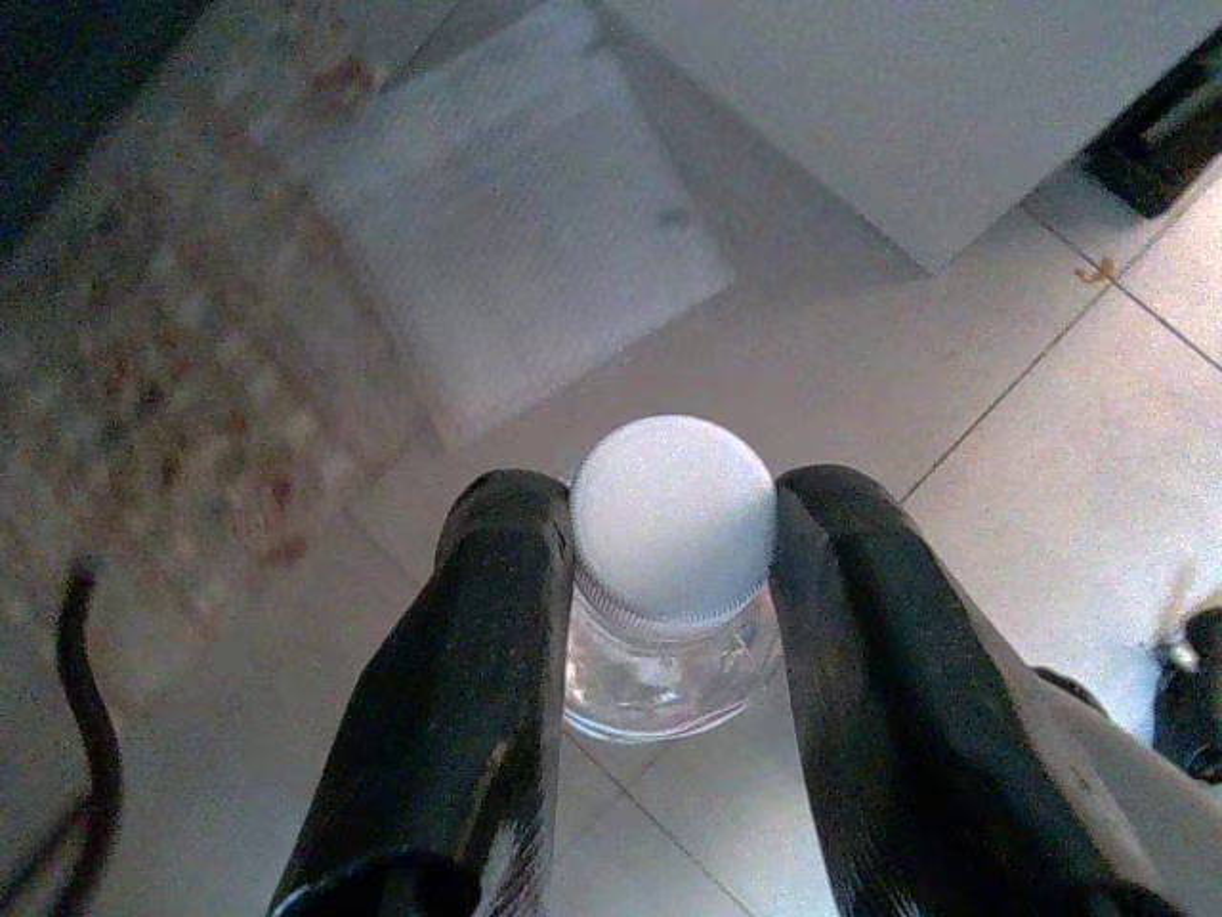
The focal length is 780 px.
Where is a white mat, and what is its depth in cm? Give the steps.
Location: (514, 209)
Edges: (433, 69), (593, 365)
Size in pixels = sqrt((593 - 433)^2 + (365 - 69)^2) = 336 px
Physical size: about 30.2 cm
Depth = focal length * physical size / size in pixels = 780 * 30.2 / 336 = 70.1 cm
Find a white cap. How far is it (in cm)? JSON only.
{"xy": [674, 511], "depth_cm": 9.5}
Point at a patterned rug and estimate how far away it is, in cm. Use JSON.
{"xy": [172, 381], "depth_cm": 73.8}
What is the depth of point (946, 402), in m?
0.634
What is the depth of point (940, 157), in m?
0.477
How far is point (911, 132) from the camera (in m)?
0.477
